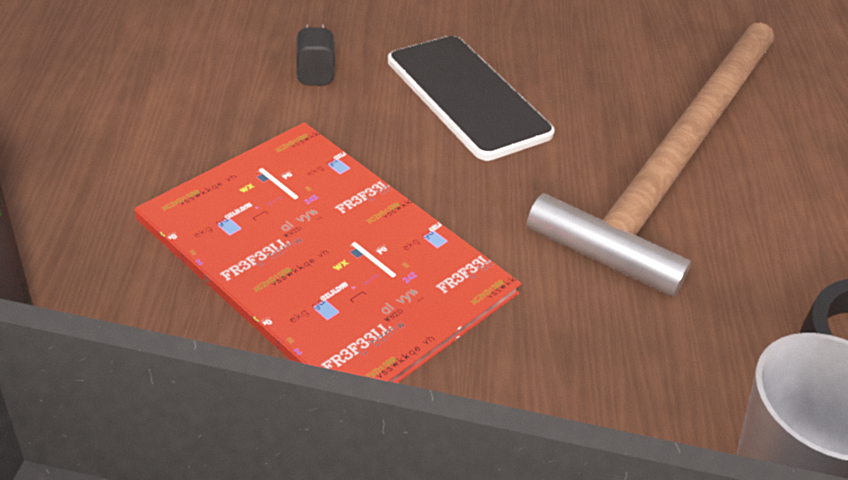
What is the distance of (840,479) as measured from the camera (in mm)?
442

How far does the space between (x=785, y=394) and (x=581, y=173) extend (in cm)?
24.5

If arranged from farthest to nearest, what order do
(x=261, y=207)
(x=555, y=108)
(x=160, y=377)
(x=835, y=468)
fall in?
(x=555, y=108), (x=261, y=207), (x=835, y=468), (x=160, y=377)

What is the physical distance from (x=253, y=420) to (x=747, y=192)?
0.449 m

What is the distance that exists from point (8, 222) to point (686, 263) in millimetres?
412

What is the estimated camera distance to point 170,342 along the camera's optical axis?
46.3cm

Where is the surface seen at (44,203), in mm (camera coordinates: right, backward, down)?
(-257, -691, -25)

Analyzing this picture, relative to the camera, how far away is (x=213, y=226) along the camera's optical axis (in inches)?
26.61

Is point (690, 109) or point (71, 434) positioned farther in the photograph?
point (690, 109)

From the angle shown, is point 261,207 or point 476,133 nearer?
point 261,207

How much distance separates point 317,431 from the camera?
1.557ft

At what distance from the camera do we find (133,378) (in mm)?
474

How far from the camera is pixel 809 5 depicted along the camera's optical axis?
975 mm

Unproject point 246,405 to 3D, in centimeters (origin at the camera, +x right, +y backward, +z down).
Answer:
(-8.2, -47.1, 7.7)

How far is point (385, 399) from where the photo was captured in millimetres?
451

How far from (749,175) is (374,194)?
292 millimetres

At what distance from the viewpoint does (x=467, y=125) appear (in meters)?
0.781
